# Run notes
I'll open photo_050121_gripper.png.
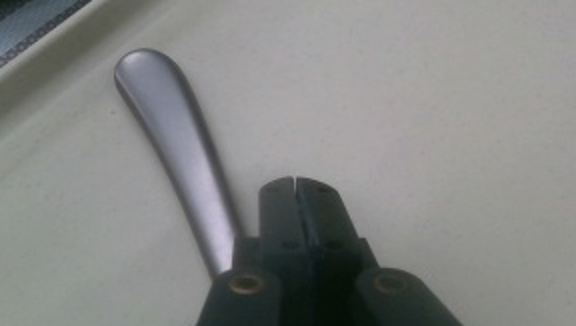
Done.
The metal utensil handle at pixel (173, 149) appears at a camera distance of 12 cm.
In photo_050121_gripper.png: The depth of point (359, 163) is 12 cm.
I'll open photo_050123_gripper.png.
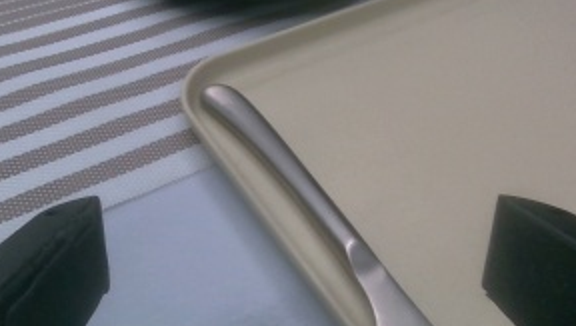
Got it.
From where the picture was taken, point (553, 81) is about 25 cm away.
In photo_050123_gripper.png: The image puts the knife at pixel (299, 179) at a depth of 19 cm.
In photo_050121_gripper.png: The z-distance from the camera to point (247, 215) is 10 cm.
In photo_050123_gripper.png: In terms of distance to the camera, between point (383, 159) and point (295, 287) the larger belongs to point (383, 159).
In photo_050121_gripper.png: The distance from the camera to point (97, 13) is 13 cm.
